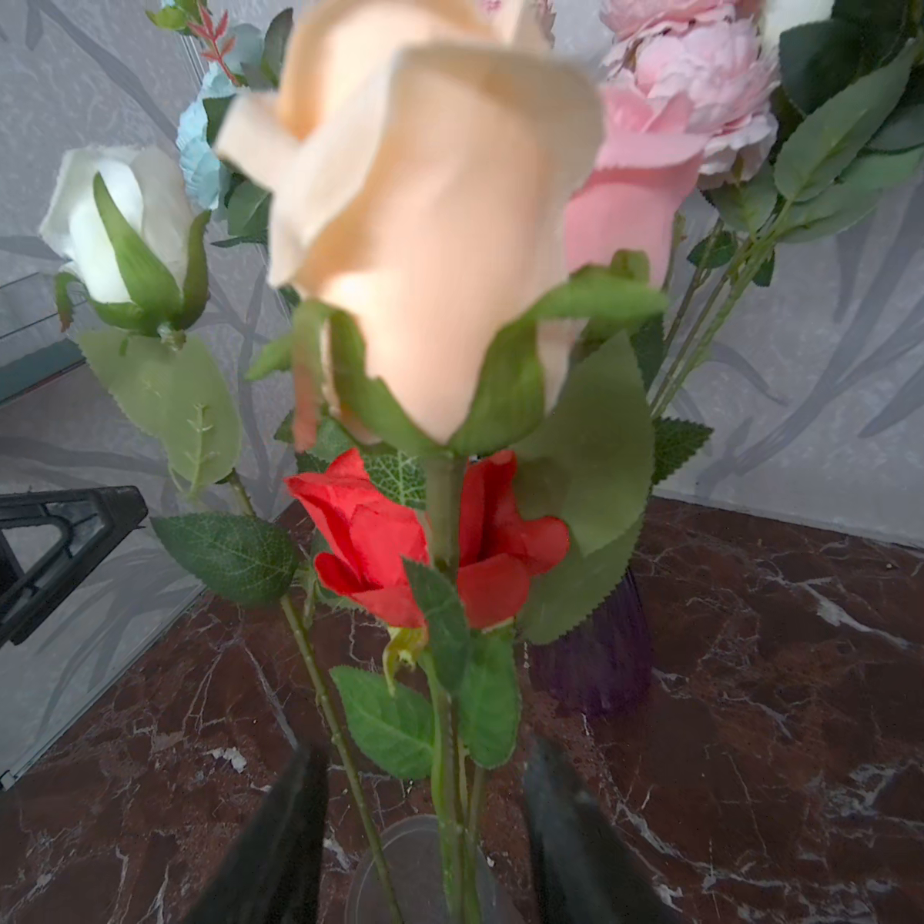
Question: Wiping the photo from its right edge toward its left edge, which gets reached sooner, the purple vase at pixel (590, 687) or the cream rose at pixel (426, 132)?
Answer: The purple vase.

Question: Suppose the purple vase at pixel (590, 687) was accidentally set down in the cream rose at pixel (426, 132)'s spot. To return it, should it go right or left in this view?
Answer: Right.

Question: If the photo is rotated 90 degrees clockwise, which ends up farther left: the purple vase at pixel (590, 687) or the cream rose at pixel (426, 132)?
Answer: The purple vase.

Question: With only the camera's flash as light, would the cream rose at pixel (426, 132) receive more flash light than the purple vase at pixel (590, 687)?
Answer: Yes.

